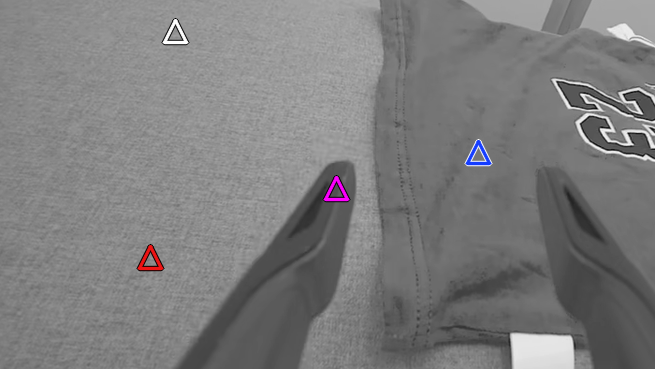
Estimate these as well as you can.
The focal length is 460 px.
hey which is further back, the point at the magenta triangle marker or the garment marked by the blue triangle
the garment marked by the blue triangle
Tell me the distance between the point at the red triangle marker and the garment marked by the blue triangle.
6.2 inches
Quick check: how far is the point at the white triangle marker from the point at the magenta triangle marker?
10.3 inches
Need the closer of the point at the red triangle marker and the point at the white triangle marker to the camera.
the point at the red triangle marker
